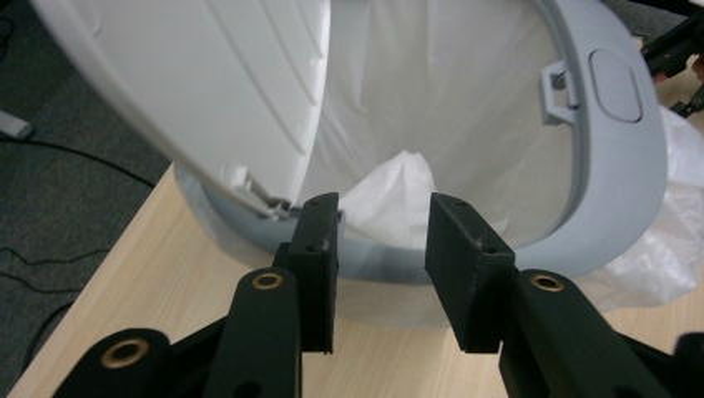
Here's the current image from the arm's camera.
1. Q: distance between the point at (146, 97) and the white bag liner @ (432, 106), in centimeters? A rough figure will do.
Estimated: 22 cm.
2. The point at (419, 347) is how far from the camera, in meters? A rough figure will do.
Looks like 0.35 m.
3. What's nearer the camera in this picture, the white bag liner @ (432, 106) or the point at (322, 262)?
It looks like the point at (322, 262) is nearer.
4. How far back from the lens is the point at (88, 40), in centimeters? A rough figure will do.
I'd estimate 6 cm.
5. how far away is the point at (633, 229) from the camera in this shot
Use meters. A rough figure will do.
Roughly 0.14 m from the viewpoint.
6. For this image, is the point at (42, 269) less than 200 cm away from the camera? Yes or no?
yes
